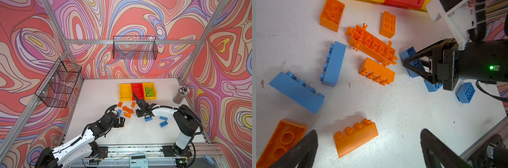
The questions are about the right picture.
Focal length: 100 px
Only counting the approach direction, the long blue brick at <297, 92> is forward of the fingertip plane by 0.050 meters.
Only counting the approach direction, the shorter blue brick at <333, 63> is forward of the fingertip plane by 0.090 meters.
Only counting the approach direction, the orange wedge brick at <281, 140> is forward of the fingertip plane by 0.019 meters.
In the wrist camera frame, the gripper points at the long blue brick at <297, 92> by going up.
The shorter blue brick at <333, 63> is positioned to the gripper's left.
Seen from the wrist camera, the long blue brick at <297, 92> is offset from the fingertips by 0.089 meters to the left.
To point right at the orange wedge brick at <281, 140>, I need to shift 0.103 meters to the left and 0.031 meters down.
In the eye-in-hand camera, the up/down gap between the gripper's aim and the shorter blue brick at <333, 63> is 0.035 meters up.
